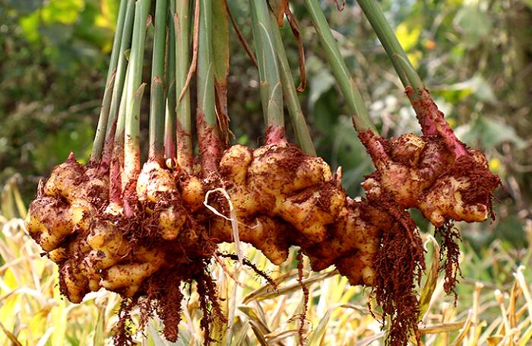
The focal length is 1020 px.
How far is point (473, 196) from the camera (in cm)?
65.8
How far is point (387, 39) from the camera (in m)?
0.707
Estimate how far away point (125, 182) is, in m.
0.648
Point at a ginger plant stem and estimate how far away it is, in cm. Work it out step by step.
Location: (170, 88)
Endpoints: (169, 157), (172, 0)
Apparent size = √((172 − 169)² + (157 − 0)²) = 157 px
True size ≈ 10.5 cm
Distance from the camera = focal length × true size ÷ apparent size = 1020 × 10.5 ÷ 157 = 68.2 cm
